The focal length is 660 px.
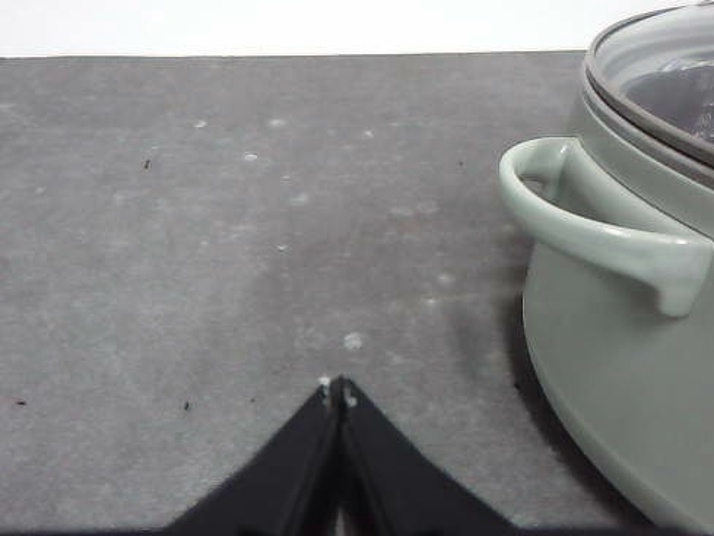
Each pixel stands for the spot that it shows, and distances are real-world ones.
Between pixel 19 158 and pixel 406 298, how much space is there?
1.117 ft

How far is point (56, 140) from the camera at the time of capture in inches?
21.20

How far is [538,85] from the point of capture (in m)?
0.655

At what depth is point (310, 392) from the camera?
301mm

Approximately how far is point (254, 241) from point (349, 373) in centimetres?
13.2

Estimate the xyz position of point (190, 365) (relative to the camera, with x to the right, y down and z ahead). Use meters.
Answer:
(-0.080, 0.047, 0.315)

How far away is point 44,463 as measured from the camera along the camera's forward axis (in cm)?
26.5

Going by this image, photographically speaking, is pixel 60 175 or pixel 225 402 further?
pixel 60 175

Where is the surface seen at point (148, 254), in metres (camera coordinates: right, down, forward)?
(-0.125, -0.008, 0.395)

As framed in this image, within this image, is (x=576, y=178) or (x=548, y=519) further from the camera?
(x=548, y=519)

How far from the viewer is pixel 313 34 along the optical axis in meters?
0.739

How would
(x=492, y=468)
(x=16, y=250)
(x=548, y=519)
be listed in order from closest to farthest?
(x=548, y=519)
(x=492, y=468)
(x=16, y=250)

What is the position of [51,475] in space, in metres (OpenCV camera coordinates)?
(-0.121, 0.082, 0.261)

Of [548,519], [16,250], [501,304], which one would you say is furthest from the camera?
[16,250]

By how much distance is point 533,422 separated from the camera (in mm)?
288

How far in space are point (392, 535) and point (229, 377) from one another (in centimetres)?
24.1

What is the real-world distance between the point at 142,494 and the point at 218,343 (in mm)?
90

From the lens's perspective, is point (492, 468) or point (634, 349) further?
point (492, 468)

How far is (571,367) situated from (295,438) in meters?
0.164

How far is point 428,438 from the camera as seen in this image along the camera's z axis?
28.0cm

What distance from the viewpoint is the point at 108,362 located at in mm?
316

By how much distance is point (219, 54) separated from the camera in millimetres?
744

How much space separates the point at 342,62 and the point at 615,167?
557mm
